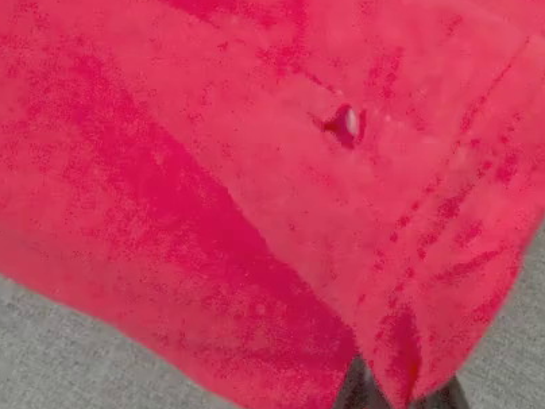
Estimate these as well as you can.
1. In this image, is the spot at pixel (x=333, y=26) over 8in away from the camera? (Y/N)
N.
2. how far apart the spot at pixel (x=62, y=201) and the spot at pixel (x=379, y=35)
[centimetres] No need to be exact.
They're about 9cm apart.
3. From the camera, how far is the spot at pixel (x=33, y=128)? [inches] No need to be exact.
About 7in from the camera.
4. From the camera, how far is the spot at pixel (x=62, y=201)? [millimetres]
Somewhere near 172mm.
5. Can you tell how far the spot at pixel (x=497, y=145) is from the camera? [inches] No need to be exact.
Its depth is about 6in.
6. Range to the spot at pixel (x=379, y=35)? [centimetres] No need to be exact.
The depth is 16cm.
